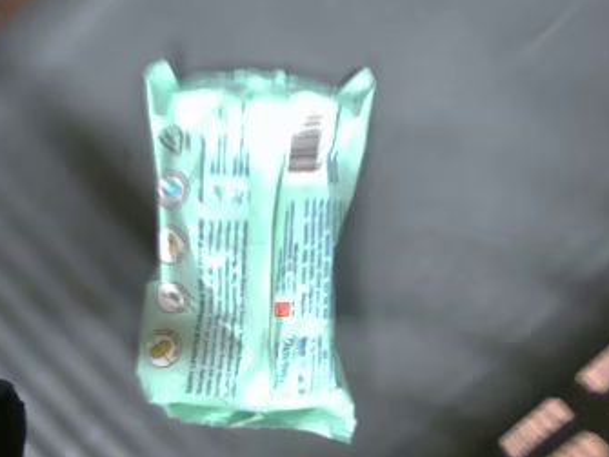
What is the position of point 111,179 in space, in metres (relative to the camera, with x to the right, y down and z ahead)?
(-0.074, -0.019, 0.226)

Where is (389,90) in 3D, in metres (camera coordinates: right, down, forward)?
(0.032, -0.053, 0.223)

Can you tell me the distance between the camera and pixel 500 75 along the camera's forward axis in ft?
0.730

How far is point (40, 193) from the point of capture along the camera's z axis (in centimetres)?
22.6

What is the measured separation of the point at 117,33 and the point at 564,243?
0.617 feet

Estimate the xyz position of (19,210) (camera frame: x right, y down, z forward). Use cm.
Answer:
(-11.1, -0.7, 22.7)

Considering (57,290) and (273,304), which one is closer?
(273,304)

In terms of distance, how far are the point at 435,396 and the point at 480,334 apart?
0.099 ft

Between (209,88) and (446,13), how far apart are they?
0.093 meters

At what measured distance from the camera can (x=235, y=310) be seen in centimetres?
20.8

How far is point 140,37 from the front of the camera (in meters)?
0.219

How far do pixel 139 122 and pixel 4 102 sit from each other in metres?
0.051

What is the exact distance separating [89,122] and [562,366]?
201 mm

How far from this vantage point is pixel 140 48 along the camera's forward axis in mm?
219

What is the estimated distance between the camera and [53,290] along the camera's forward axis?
0.231 m

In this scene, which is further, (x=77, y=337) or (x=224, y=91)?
(x=77, y=337)

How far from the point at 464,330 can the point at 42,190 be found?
0.172 metres

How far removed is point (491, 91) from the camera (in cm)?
22.3

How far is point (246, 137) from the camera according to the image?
20.4 cm

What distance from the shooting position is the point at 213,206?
0.205 metres

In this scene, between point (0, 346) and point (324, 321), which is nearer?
point (324, 321)
